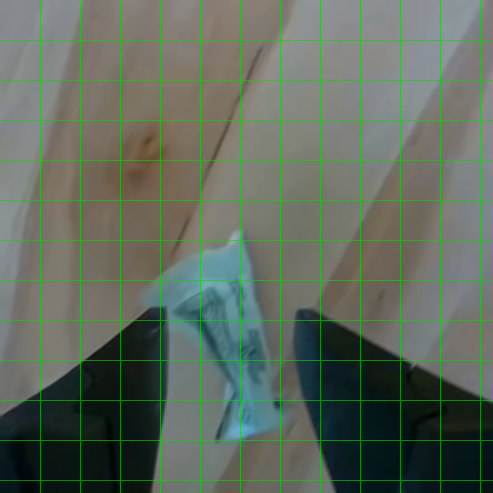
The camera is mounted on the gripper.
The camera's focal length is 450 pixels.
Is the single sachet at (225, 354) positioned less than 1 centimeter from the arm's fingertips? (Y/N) N.
